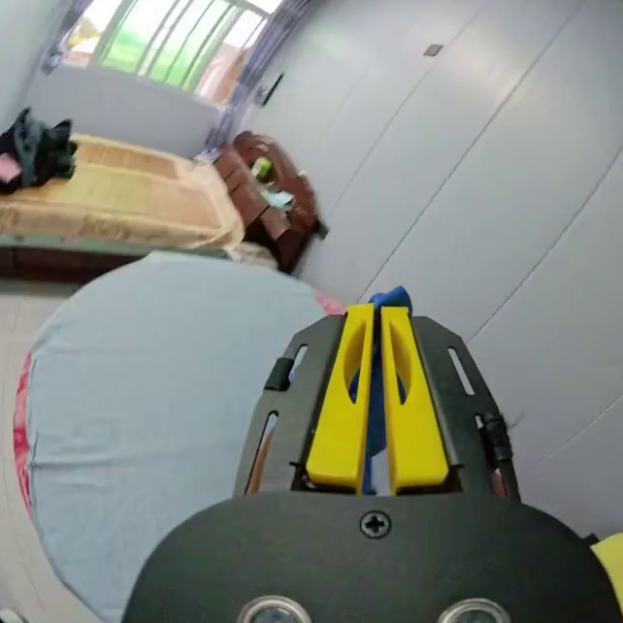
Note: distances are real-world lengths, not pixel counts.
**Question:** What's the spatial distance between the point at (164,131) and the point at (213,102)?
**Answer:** 65 cm.

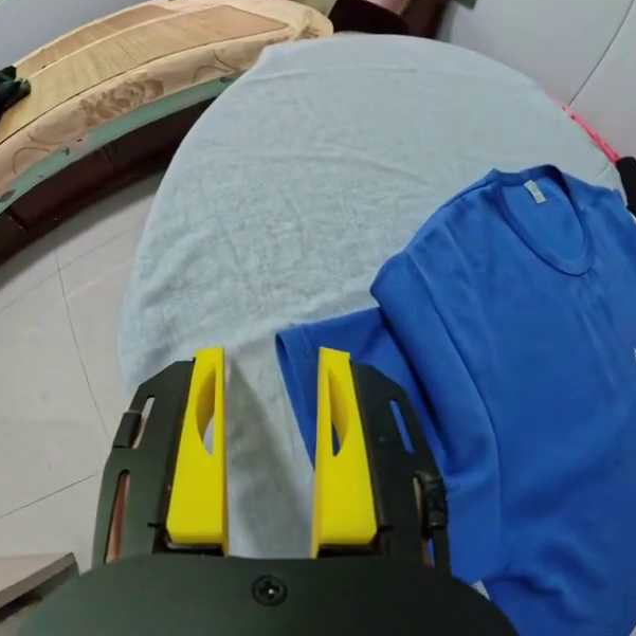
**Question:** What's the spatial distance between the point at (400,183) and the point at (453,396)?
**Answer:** 22 cm.

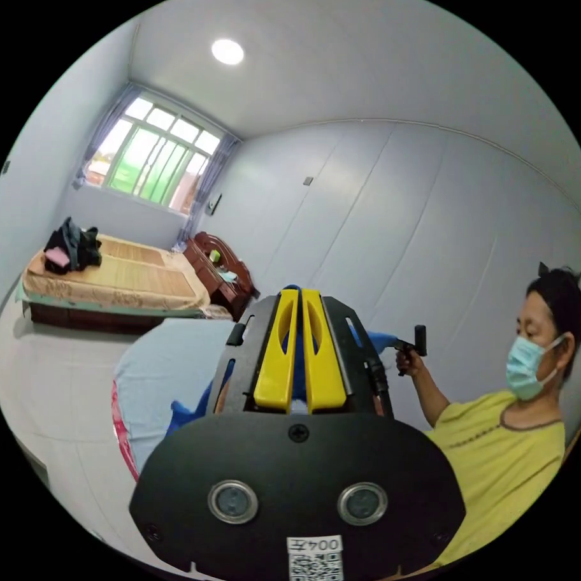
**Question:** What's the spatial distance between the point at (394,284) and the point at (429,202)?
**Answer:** 68 cm.

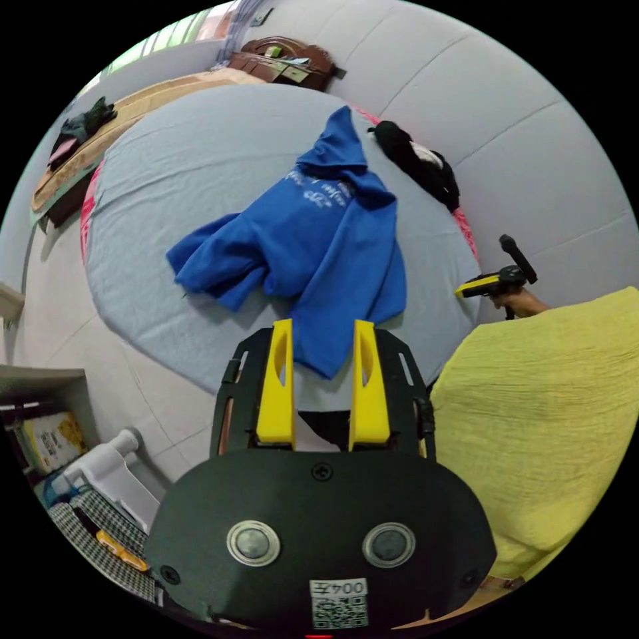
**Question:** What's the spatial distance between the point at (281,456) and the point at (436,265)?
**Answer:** 51 cm.

